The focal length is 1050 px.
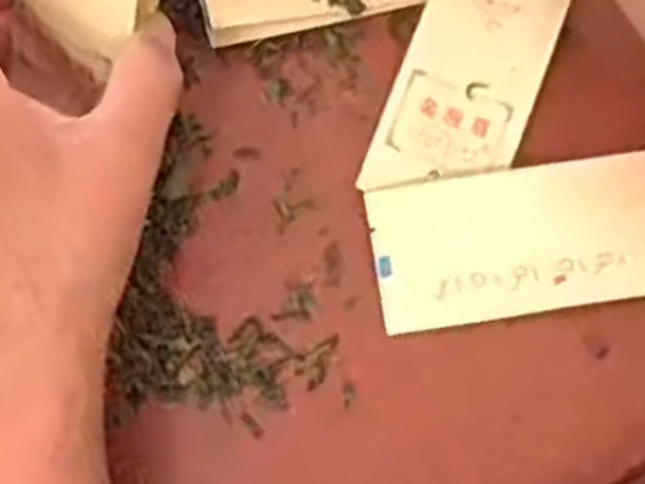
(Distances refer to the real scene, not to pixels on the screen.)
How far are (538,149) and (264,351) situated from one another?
4.98 inches

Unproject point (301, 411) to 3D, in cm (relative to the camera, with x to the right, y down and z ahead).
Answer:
(-0.7, 5.9, 37.7)

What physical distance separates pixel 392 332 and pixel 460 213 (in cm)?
5.0

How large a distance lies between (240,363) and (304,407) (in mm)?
27

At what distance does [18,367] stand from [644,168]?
0.742 feet

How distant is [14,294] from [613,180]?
0.698 ft

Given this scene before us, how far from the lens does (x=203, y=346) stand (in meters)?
0.377

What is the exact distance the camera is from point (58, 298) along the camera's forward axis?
0.300m

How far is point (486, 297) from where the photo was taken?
0.380 metres

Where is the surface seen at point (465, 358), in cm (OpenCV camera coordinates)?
(5.1, 4.1, 38.0)

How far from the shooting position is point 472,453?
377mm

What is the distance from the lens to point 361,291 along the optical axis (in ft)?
1.261

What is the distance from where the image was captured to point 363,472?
37.5cm

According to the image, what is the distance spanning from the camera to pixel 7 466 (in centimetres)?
29.9

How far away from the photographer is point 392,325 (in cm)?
38.2

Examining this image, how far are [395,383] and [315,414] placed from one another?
30 millimetres

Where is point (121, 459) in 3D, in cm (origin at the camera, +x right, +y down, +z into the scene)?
(-6.9, 7.4, 37.0)

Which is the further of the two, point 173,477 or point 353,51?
point 353,51

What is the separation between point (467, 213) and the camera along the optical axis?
0.383 m
